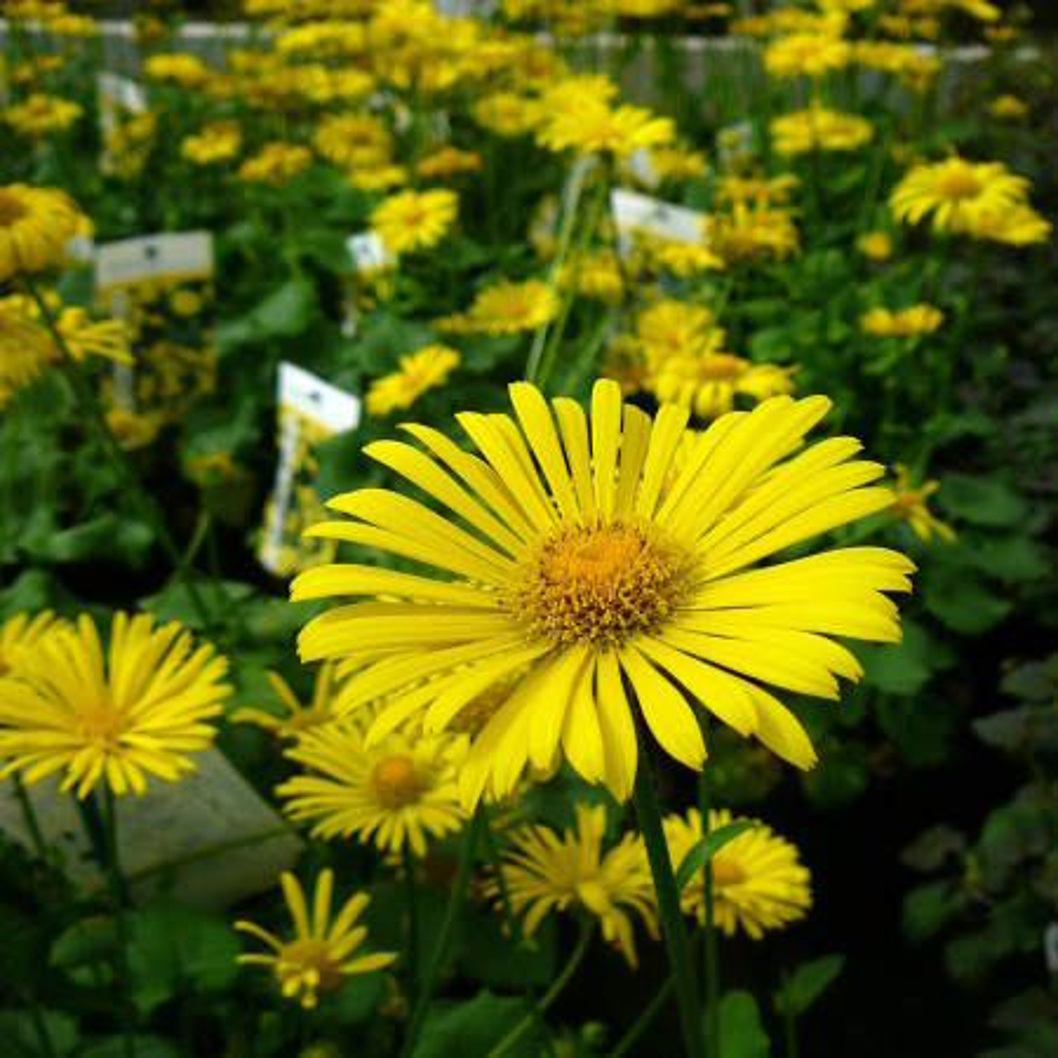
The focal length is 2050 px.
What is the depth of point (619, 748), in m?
0.258
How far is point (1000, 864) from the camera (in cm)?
44.7
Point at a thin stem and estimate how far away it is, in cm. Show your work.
Pixel: (116, 450)
Edge pixels: (22, 276), (210, 624)
Size in pixels = sqrt((210 - 22)**2 + (624 - 276)**2) = 396 px
Actual size ~ 8.1 cm
Distance = focal length * actual size / size in pixels = 2050 * 8.1 / 396 = 41.9 cm
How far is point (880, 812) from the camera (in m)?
0.537
